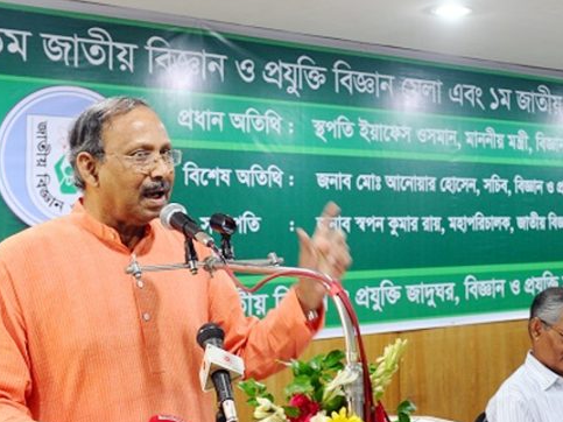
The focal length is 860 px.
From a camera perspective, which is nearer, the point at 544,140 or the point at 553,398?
the point at 553,398

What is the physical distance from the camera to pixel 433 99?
163 inches

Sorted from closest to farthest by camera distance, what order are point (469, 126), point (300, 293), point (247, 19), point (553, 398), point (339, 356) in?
point (339, 356)
point (300, 293)
point (553, 398)
point (247, 19)
point (469, 126)

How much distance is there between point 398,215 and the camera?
3978mm

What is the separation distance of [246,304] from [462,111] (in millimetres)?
1551

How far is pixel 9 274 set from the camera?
179 cm

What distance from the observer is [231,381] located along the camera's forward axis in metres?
1.35

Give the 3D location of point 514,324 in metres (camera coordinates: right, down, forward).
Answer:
(1.19, 0.58, 4.32)

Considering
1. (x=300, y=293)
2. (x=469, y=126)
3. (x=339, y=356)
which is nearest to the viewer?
(x=339, y=356)

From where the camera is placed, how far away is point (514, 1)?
3235 mm

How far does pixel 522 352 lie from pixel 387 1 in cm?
206

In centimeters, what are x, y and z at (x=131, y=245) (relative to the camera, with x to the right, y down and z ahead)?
(-33, 8, 197)

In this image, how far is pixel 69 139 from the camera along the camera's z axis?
201 cm

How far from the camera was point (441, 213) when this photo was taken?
4.12 meters

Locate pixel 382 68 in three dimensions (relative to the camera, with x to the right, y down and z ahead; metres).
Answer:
(0.47, -0.66, 4.00)

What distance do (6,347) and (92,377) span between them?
0.19m

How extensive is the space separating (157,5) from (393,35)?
1.04 metres

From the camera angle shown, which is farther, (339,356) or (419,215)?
(419,215)

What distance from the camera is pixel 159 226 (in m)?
2.02

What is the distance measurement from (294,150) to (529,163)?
1.46 meters

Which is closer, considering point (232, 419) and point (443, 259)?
point (232, 419)

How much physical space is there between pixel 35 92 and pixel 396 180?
1642mm

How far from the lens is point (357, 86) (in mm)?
3911
